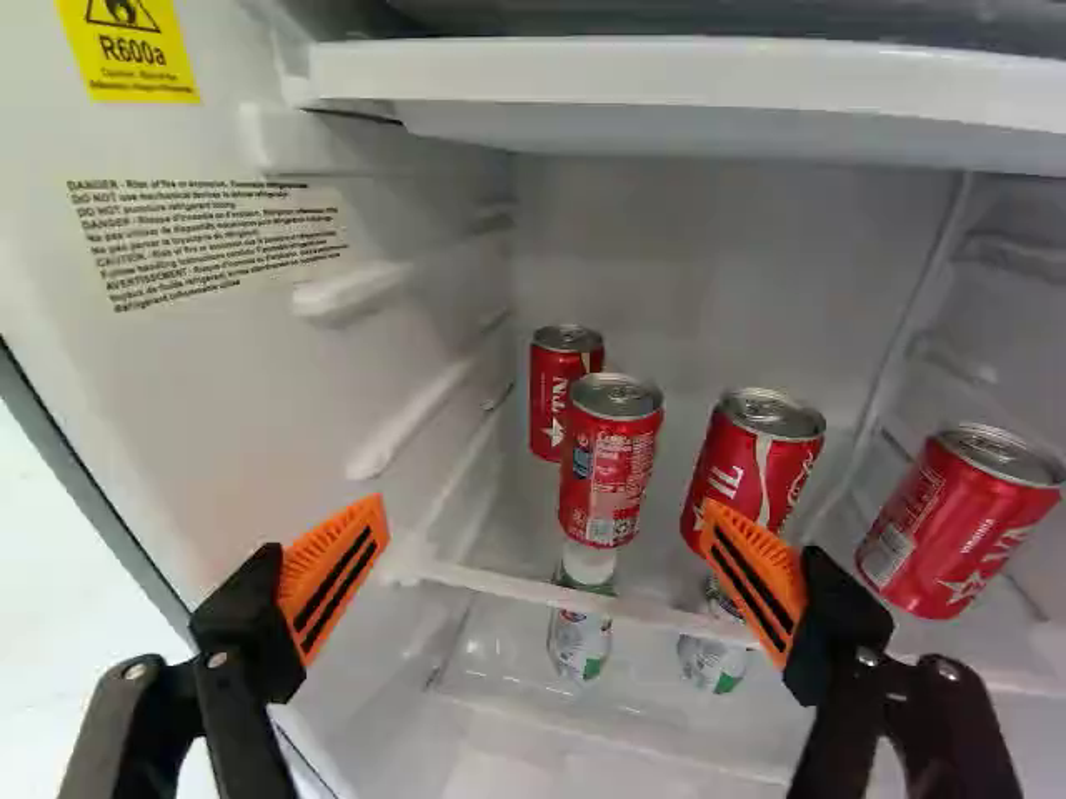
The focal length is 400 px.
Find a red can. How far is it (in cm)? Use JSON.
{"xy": [617, 408], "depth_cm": 21.7}
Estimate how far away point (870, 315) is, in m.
0.364
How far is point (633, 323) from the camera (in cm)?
41.2
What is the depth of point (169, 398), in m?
0.113
